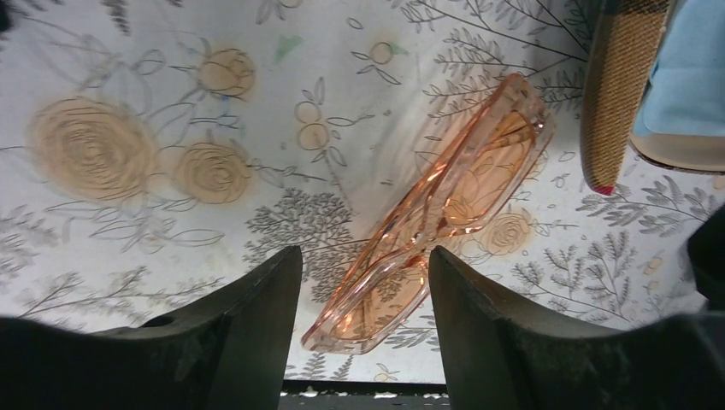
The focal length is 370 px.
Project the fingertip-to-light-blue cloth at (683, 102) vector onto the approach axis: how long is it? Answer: About 6.2 cm along the axis.
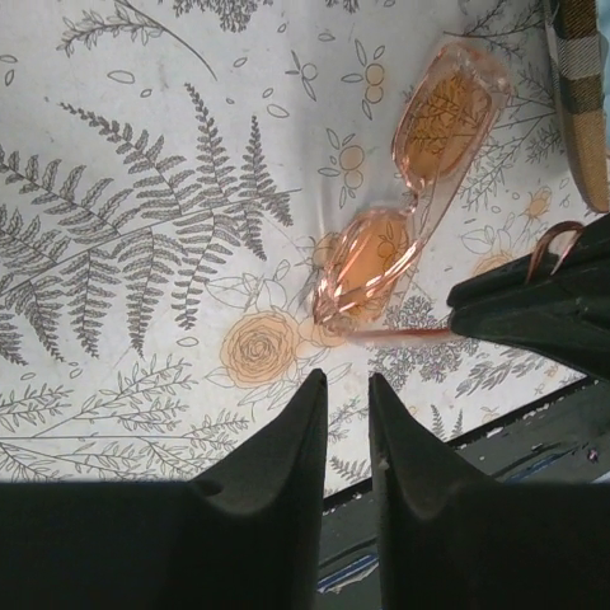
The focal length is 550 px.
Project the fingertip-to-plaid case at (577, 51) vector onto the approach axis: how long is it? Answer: About 15.3 cm along the axis.
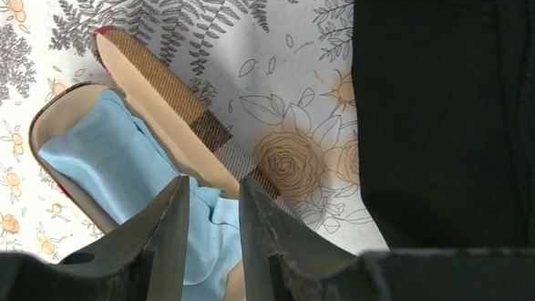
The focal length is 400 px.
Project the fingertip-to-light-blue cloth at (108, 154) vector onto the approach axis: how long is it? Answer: About 4.9 cm along the axis.
